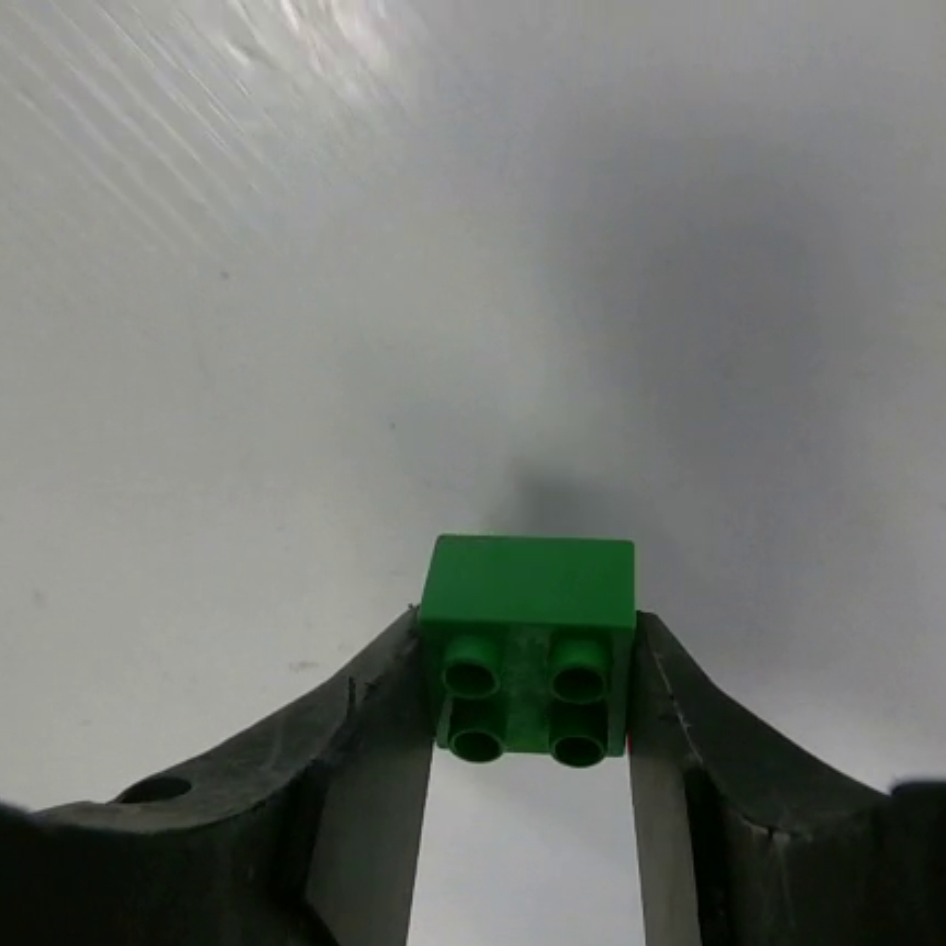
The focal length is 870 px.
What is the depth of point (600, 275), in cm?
13.3
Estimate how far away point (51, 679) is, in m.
0.196
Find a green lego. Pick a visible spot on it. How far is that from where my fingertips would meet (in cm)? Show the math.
Where the fingertips would meet: pixel (531, 629), depth ≈ 14.9 cm
Green lego: pixel (527, 642), depth ≈ 12.9 cm
Ahead = object depth - fingertip depth = 12.9 - 14.9 = -2.0 cm
Right of the fingertips ≈ 0.0 cm
Down from the fingertips ≈ -0.1 cm
Total distance = sqrt(ahead^2 + right^2 + down^2) = sqrt((-2.0)^2 + 0.0^2 + (-0.1)^2) = 2.0 cm
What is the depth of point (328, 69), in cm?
11.9
